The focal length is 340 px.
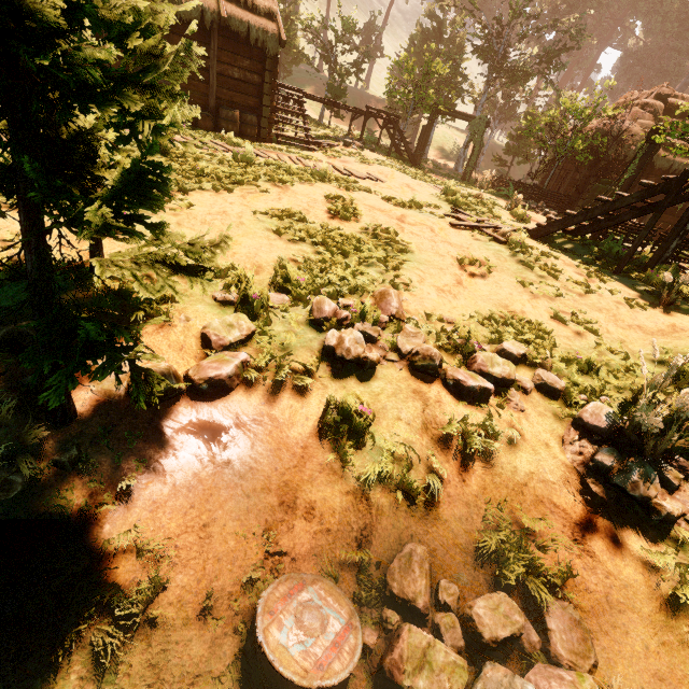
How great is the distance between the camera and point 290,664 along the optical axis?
2.11m

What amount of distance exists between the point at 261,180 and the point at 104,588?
8119 millimetres

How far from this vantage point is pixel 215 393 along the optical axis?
3434 millimetres

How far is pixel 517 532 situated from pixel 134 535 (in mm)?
3394

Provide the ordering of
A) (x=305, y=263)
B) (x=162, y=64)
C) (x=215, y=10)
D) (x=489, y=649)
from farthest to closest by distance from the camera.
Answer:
1. (x=215, y=10)
2. (x=305, y=263)
3. (x=489, y=649)
4. (x=162, y=64)

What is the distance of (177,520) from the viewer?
2666 mm

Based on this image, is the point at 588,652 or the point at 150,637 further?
the point at 588,652

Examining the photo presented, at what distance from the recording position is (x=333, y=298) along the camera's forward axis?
4992 millimetres

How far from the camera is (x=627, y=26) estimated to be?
46312 millimetres

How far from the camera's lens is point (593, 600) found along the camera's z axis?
3045 millimetres

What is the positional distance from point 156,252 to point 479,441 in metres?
3.45

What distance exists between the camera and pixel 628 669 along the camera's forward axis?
2664 mm

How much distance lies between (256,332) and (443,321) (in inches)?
109

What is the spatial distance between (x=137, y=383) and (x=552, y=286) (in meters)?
7.14

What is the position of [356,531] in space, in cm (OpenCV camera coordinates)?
(11, 167, 308)

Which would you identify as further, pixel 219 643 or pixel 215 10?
pixel 215 10

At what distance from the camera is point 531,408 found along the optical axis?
4422mm

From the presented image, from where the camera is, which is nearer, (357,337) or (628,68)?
(357,337)

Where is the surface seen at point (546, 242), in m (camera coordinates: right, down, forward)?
(5.36, -2.70, 9.15)

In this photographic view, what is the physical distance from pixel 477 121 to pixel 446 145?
22549 millimetres

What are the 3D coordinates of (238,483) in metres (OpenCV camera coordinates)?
(-0.94, 1.24, 3.06)

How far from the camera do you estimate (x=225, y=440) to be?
127 inches

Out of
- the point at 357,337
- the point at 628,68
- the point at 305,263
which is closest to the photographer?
the point at 357,337
